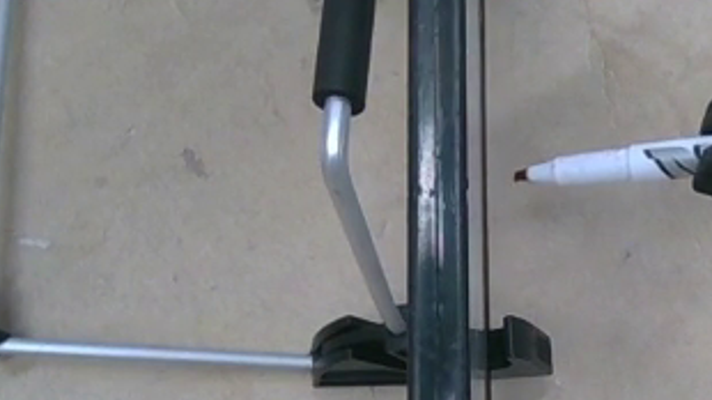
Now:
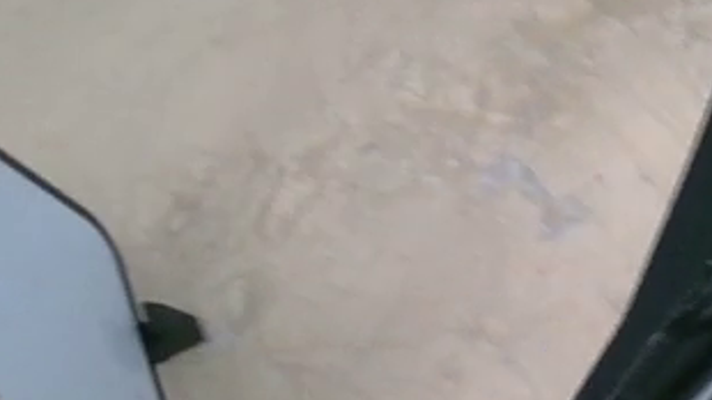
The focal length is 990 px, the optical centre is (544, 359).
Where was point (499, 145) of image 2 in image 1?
out of view
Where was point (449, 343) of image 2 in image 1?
out of view
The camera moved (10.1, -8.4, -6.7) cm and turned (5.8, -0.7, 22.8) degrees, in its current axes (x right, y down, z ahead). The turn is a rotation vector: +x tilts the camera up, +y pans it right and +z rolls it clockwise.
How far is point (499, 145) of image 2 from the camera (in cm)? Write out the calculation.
Match in image 1: out of view, so can't triangulate
Depth ≈ 49.6 cm
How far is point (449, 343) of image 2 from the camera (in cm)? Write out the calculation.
Match in image 1: out of view, so can't triangulate
Depth ≈ 45.1 cm
